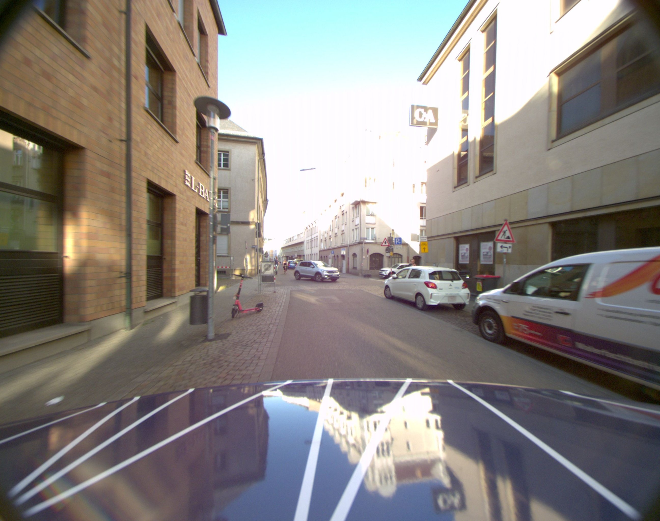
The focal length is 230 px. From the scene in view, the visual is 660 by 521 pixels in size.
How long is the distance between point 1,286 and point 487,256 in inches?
492

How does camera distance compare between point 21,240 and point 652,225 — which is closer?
point 21,240

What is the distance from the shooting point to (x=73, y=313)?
4.11 meters

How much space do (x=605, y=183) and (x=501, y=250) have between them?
109 inches

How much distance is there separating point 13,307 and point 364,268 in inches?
899

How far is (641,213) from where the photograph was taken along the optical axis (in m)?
4.93

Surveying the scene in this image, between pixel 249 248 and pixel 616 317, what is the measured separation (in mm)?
22668

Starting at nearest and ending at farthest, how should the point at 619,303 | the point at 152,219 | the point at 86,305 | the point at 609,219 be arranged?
the point at 619,303, the point at 86,305, the point at 609,219, the point at 152,219

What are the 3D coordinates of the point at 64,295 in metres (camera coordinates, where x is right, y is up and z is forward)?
(-4.73, -0.57, 4.10)

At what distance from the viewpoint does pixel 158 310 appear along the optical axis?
6.21 meters

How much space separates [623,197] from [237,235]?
22954 mm

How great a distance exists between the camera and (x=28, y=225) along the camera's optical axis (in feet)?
12.6

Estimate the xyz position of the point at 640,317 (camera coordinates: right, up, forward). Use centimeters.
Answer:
(340, -60, 255)

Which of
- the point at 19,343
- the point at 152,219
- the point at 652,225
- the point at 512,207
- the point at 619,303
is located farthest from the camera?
the point at 512,207

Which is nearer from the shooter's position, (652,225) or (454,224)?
(652,225)

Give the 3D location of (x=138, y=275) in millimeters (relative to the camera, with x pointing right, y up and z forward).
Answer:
(-4550, -282, 5474)

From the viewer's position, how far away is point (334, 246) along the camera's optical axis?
35.2m

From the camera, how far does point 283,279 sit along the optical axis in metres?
20.5

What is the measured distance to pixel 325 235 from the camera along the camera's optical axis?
40.6m

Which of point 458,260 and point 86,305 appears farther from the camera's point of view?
point 458,260

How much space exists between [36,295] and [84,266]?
2.32 ft

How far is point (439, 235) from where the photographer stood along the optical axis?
12156mm

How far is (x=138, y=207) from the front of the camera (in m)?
5.45
